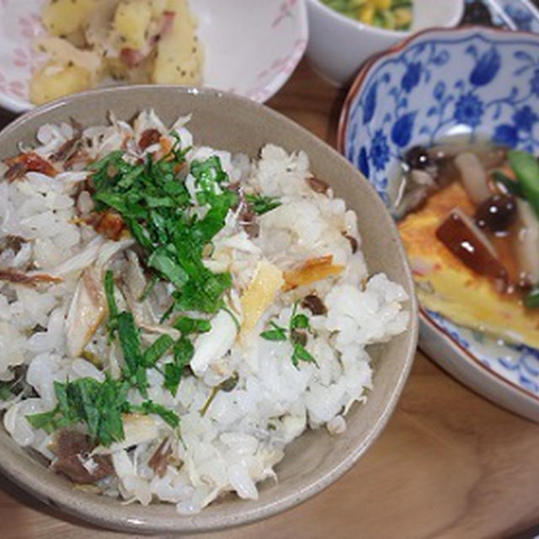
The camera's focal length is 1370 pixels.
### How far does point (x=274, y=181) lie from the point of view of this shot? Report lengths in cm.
43.8

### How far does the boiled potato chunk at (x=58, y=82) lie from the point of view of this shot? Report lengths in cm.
51.0

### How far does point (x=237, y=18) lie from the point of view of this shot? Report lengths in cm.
59.4

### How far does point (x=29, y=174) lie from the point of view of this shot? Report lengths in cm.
41.4

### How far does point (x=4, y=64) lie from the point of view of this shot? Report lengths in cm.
53.1

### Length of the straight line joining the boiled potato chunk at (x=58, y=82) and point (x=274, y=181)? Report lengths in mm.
116

